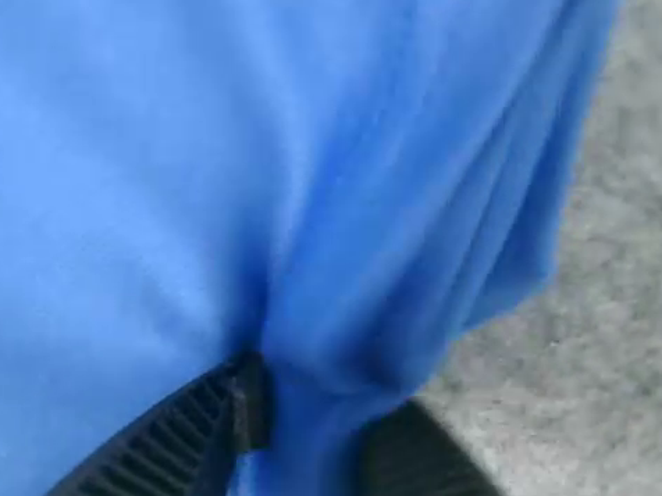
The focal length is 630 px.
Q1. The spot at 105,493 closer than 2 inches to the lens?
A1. No

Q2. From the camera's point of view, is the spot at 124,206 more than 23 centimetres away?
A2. No

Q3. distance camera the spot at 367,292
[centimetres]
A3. 11.2 centimetres

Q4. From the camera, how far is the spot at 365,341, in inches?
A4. 4.5 inches

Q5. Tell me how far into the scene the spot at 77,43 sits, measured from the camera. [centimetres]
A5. 12.1 centimetres

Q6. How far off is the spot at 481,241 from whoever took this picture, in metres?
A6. 0.112 metres

